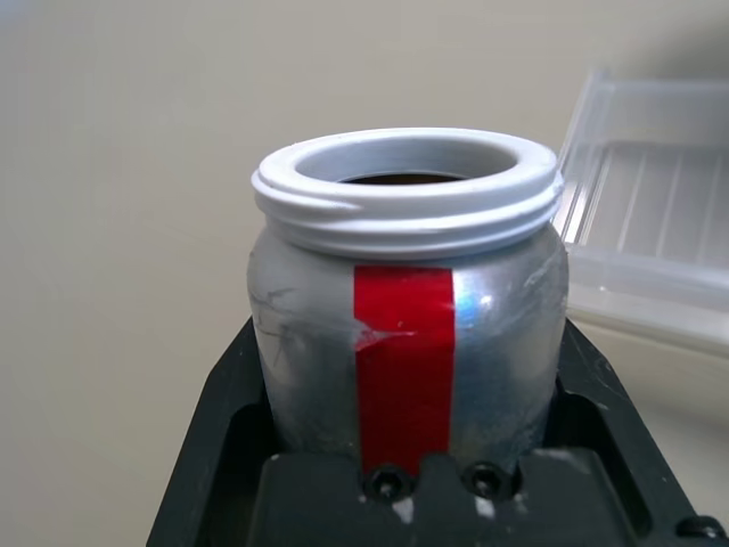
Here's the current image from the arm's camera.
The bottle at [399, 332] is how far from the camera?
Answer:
around 0.062 metres
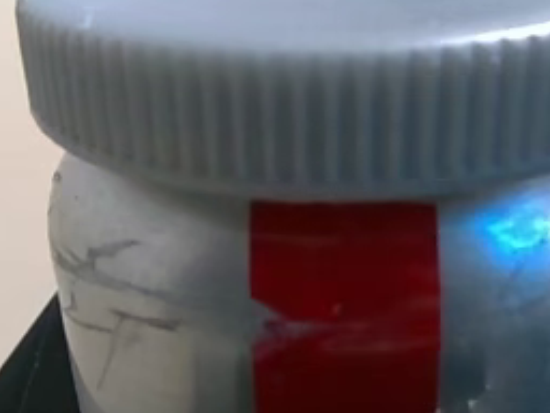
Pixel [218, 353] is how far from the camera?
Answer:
around 0.066 metres
